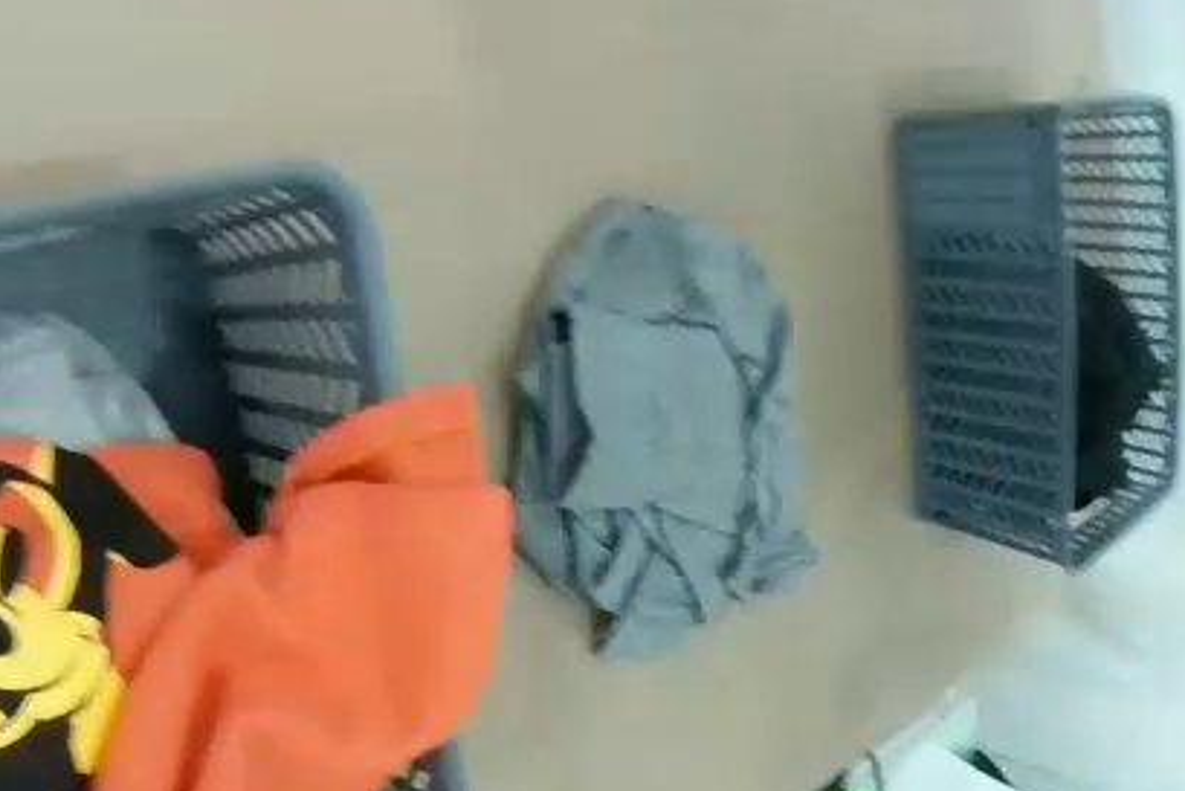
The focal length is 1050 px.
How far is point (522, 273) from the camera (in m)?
0.477
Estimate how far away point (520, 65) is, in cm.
45.0
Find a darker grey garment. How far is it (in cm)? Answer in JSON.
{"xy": [656, 473], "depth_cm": 49.3}
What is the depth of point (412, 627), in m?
0.312
